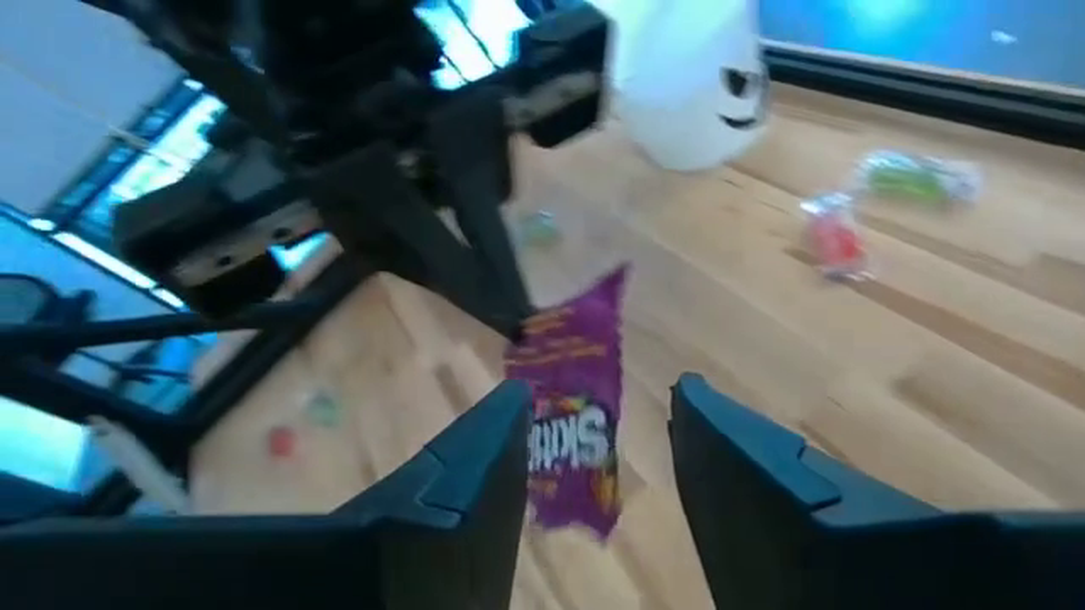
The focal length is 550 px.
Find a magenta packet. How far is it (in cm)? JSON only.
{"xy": [567, 354], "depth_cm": 15.5}
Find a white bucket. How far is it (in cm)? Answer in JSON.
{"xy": [687, 68], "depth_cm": 38.6}
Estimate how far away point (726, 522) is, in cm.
7.7
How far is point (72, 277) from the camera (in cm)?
270.3
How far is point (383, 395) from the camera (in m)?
0.531
